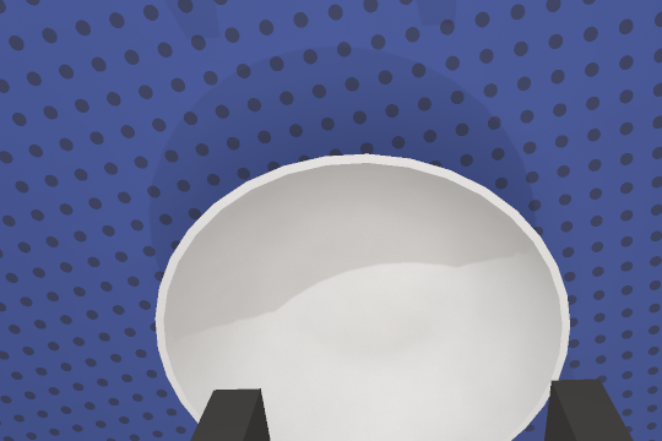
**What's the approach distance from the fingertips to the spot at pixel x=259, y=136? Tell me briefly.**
Approx. 10.8 cm.

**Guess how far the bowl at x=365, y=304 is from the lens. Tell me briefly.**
Depth: 22.3 cm.

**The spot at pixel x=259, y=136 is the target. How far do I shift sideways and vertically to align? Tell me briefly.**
Roughly 5.6 cm to the left and 3.5 cm up.

